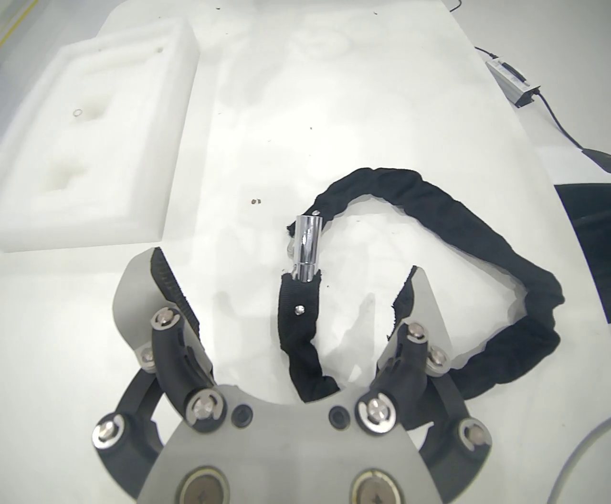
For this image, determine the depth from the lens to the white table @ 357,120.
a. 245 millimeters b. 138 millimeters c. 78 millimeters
a. 245 millimeters
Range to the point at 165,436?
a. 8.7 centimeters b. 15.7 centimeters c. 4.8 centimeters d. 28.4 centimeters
b. 15.7 centimeters
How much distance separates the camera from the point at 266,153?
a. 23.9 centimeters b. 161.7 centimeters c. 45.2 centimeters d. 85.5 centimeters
a. 23.9 centimeters
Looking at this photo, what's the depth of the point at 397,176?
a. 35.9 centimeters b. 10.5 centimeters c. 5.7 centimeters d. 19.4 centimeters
d. 19.4 centimeters
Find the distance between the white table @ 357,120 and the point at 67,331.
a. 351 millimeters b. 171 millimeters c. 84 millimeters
a. 351 millimeters
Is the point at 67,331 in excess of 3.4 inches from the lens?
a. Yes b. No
a. Yes
